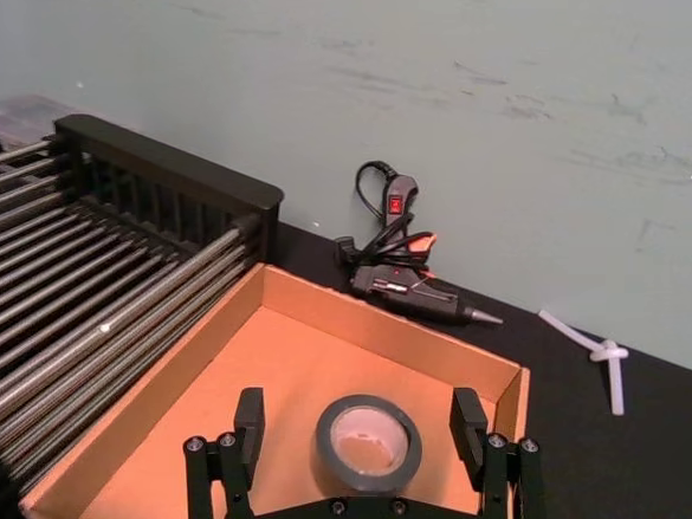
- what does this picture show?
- a black gripper is over a shallow orange-brown box with a roll of grey tape in it, next to a rack of metal rods and a corded tool on a black table.
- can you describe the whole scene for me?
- a black table sits against a scuffed, pale grey-green wall, with a set of metal rods in a black frame on the left and an open box in the middle holding a roll of tape. behind the box is a dark corded tool with a pointed tip and a red switch, and a knotted white strip lies off to the right. two black gripper fingers reach in from the bottom.
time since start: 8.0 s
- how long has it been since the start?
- 8.0 s
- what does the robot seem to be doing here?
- picking up or placing a tape roll
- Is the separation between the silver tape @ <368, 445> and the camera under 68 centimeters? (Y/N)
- Y.
